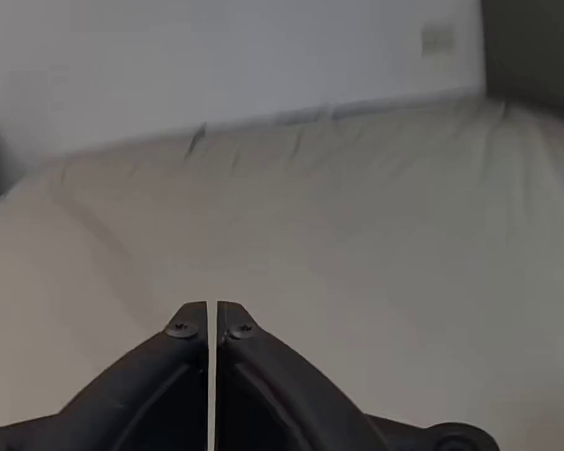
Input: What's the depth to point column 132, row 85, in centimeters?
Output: 117.6 centimeters
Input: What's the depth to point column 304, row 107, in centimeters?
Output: 132.7 centimeters
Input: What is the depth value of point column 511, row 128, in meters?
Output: 0.969 meters
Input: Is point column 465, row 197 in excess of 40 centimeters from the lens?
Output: yep
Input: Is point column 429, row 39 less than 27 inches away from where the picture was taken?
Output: nope
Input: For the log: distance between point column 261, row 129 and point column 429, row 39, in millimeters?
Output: 810 millimeters
